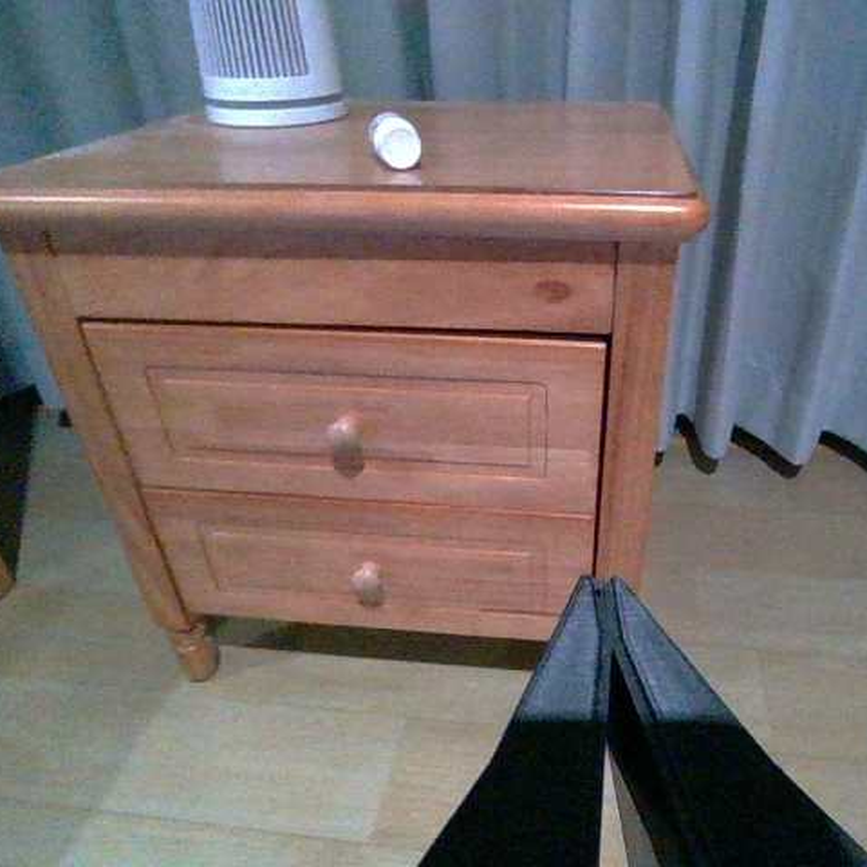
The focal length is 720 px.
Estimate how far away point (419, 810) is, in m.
0.63
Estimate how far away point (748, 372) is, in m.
1.00
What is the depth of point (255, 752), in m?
0.67
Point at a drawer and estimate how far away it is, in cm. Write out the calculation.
Location: (483, 423)
Edges: (106, 398), (598, 428)
Apparent size = sqrt((598 - 106)^2 + (428 - 398)^2) = 493 px
Actual size: about 37.3 cm
Distance from the camera = focal length * actual size / apparent size = 720 * 37.3 / 493 = 54.5 cm
